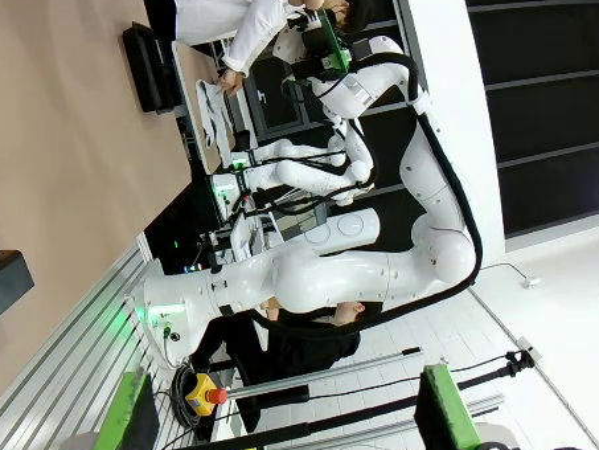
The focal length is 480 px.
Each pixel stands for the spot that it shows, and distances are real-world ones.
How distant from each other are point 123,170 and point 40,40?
0.257 metres

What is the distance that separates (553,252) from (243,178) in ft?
14.093

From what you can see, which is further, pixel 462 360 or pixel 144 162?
pixel 462 360

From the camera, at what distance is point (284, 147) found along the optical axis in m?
2.910

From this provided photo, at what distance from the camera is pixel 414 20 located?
445.7cm

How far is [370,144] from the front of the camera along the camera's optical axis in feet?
16.942

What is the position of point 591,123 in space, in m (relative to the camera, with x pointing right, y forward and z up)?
(3.580, 5.032, 1.269)

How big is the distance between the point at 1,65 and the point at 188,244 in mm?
1620

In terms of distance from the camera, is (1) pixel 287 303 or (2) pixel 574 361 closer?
(1) pixel 287 303

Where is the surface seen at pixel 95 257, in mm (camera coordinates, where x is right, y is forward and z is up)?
(-242, 534, -37)

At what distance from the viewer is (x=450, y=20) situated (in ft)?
14.633

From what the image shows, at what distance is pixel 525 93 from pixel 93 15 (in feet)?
17.349

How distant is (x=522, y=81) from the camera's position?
487.8 cm

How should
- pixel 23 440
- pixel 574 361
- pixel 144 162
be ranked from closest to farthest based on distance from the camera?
pixel 23 440, pixel 144 162, pixel 574 361

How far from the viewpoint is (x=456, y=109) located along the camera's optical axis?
186.27 inches

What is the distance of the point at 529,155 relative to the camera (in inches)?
202.44

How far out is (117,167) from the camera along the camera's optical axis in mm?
667

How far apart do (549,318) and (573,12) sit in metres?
3.558

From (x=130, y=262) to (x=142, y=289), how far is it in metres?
0.065

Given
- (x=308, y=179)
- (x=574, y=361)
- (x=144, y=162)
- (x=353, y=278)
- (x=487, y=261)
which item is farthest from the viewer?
(x=487, y=261)

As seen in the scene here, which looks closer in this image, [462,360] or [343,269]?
[343,269]

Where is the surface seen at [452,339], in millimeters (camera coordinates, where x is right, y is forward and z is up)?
(1392, 4096, -1024)

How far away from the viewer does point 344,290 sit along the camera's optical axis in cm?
100.6
